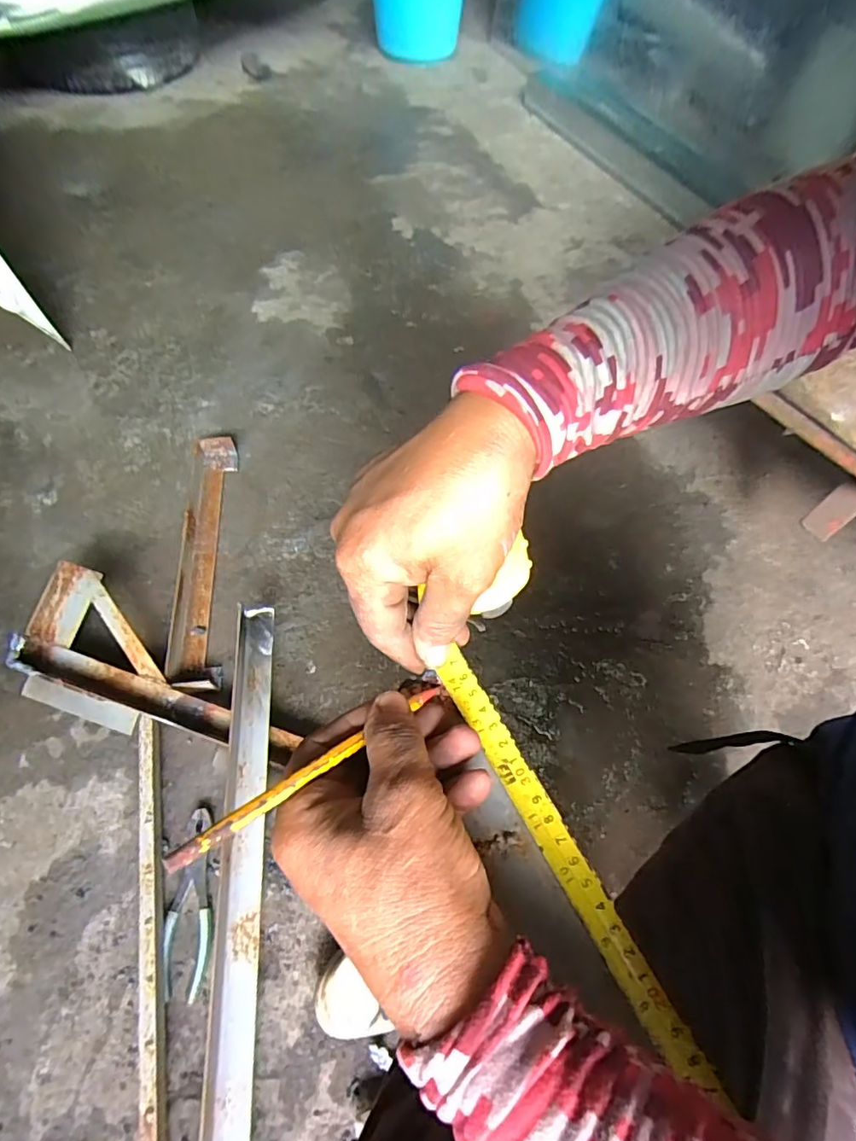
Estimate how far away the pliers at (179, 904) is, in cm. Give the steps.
Edge pixels: (206, 807), (186, 1002)
Actual size parallel to the image plane: about 23.1 cm
Size in pixels = sqrt((206 - 186)^2 + (1002 - 807)^2) = 196 px
Focal length: about 530 px
Depth = focal length * actual size / size in pixels = 530 * 23.1 / 196 = 62.5 cm
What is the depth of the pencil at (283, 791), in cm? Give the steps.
Edge pixels: (164, 872), (435, 683)
Actual size parallel to the image plane: about 14.5 cm
Size in pixels = sqrt((435 - 164)^2 + (872 - 683)^2) = 330 px
Depth = focal length * actual size / size in pixels = 530 * 14.5 / 330 = 23.3 cm
